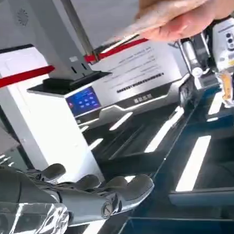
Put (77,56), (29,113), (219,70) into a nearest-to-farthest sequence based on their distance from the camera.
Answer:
(77,56) → (219,70) → (29,113)

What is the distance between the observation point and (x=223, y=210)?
2.344m

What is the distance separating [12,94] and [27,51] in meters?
0.794

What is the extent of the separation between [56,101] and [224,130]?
2748mm

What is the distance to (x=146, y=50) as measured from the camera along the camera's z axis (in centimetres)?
719.6

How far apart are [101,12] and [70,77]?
305.3 cm

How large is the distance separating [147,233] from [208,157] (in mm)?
1486

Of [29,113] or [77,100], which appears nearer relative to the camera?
[29,113]

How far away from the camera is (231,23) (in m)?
1.734

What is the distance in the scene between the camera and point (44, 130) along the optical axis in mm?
3396

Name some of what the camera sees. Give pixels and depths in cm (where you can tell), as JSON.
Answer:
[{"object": "blue screen", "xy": [83, 100], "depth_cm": 790.9}, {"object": "card", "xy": [157, 15]}]

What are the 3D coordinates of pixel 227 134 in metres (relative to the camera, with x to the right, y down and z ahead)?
(1.710, 0.286, 3.792)

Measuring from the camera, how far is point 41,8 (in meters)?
1.301

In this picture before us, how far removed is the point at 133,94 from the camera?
25.586 feet

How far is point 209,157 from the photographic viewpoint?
3.405 meters

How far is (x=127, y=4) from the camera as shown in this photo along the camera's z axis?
4289 millimetres

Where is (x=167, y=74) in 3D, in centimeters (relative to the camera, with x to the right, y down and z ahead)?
(149.0, -128.5, 722.9)

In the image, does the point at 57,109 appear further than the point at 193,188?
Yes
